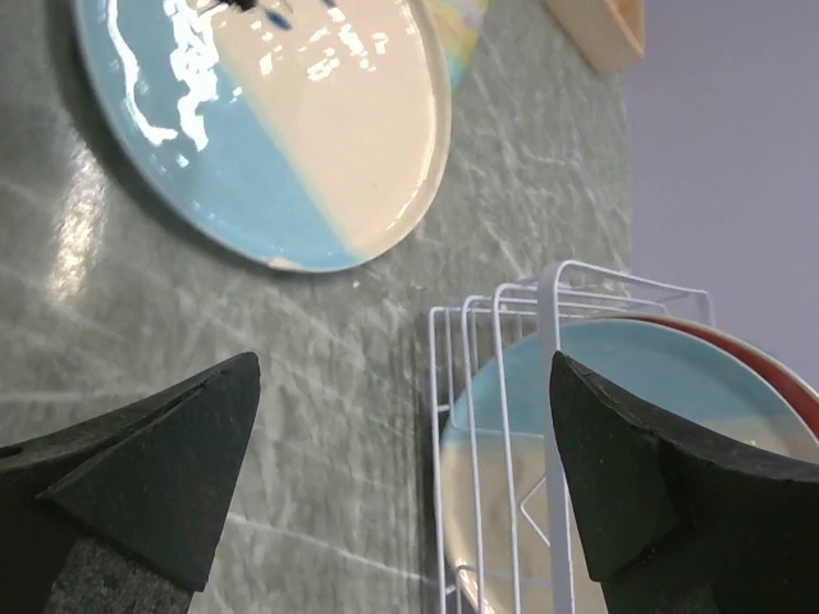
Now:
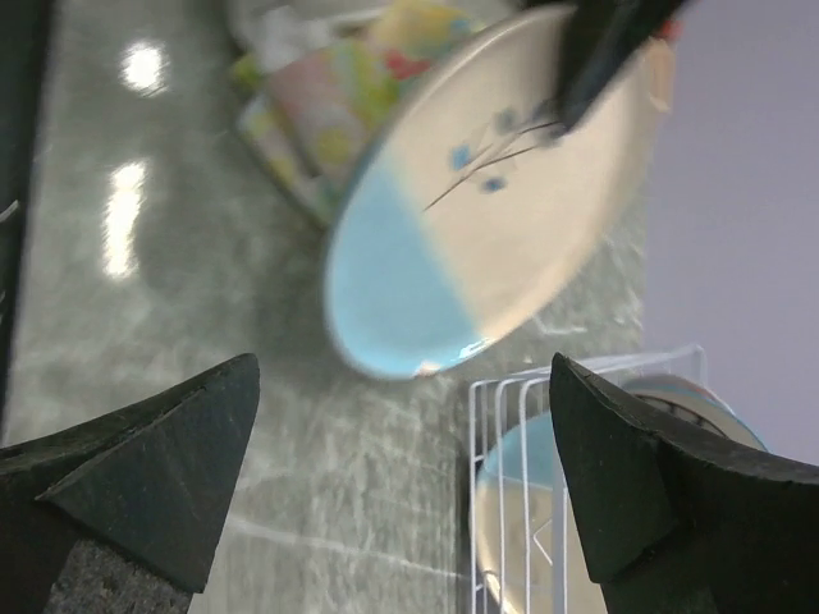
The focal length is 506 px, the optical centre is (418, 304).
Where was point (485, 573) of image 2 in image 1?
[458, 570]
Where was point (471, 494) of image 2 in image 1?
[435, 458]
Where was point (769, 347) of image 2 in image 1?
[782, 304]
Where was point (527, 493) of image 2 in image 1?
[510, 448]
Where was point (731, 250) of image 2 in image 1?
[726, 202]
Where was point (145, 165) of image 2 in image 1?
out of view
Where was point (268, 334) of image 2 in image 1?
[122, 186]
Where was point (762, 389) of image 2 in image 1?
[778, 353]
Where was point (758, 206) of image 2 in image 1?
[752, 152]
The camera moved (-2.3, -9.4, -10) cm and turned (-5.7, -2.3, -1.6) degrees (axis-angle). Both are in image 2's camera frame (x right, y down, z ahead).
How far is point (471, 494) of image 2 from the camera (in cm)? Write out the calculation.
In image 1: (435, 458)
Lens distortion: small
Corrected for the turn = (435, 458) rotated by (5.7, 2.3, 1.6) degrees = (451, 405)
Parallax in y = 405 - 494 = -89 px
Pixels from centre = 405 - 304 = 101 px
Depth = (focal length * move down - pixels from centre * move ahead) / parallax = (506 * (-9.4) - 101 * (-10)) / (-89) = (-4756.4 - (-1010)) / (-89) = -3746.4 / (-89) = 42.1 cm
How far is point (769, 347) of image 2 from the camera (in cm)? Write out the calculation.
In image 1: (782, 304)
Lens distortion: small
Corrected for the turn = (782, 304) rotated by (5.7, 2.3, 1.6) degrees = (816, 264)
Parallax in y = 264 - 347 = -83 px
Pixels from centre = 264 - 304 = -40 px
Depth = (focal length * move down - pixels from centre * move ahead) / parallax = (506 * (-9.4) - (-40) * (-10)) / (-83) = (-4756.4 - 400) / (-83) = -5156.4 / (-83) = 62.1 cm
